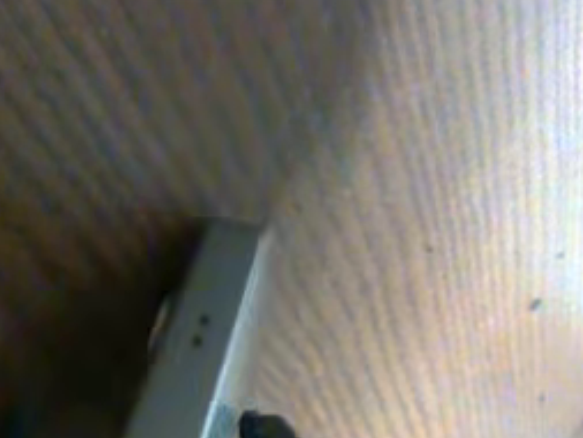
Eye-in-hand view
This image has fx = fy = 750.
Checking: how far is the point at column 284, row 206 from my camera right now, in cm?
11.1 centimetres
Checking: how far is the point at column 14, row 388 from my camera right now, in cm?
9.0 centimetres
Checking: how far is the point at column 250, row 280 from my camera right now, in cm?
9.6 centimetres
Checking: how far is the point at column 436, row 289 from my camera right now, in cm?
16.3 centimetres
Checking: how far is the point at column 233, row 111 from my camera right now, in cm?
9.3 centimetres
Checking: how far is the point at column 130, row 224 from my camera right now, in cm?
9.0 centimetres
